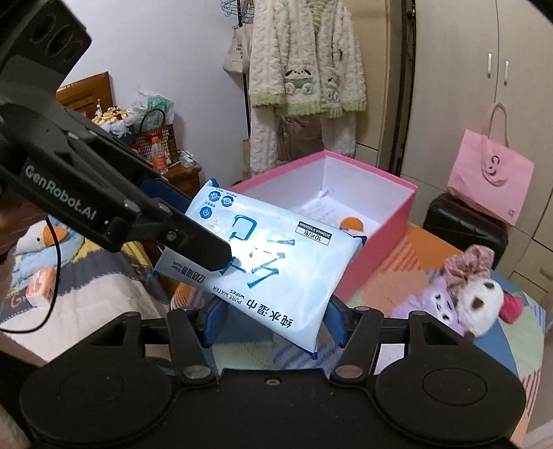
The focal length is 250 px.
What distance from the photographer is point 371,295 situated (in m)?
0.351

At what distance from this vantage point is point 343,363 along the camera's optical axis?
0.061 metres

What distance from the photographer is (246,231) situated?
14.7cm

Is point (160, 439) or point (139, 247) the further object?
point (139, 247)

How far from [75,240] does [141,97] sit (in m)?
0.778

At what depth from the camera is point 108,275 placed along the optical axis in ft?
2.304

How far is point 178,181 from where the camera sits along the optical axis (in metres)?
1.083

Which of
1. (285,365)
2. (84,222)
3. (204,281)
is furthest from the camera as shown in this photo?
(285,365)

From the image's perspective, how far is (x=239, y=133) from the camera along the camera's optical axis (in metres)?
1.562

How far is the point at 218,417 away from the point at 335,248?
0.363ft

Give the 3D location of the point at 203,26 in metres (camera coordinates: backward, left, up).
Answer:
(-1.020, 0.377, 1.180)

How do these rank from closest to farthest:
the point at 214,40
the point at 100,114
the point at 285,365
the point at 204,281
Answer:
the point at 204,281 < the point at 285,365 < the point at 100,114 < the point at 214,40

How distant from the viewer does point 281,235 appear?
14.4 cm

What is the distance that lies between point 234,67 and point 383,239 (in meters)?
1.352

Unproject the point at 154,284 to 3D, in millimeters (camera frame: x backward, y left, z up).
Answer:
(-906, 447, -167)

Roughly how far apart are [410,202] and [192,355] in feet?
1.333

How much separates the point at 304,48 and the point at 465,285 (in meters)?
0.960

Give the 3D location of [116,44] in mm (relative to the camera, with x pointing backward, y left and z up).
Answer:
(-818, 769, 973)

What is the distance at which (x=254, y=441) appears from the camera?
37mm

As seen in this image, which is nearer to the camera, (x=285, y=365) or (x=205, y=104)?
(x=285, y=365)

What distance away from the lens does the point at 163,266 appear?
0.486 ft

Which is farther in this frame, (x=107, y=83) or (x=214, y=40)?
(x=214, y=40)

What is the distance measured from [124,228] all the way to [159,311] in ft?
2.694
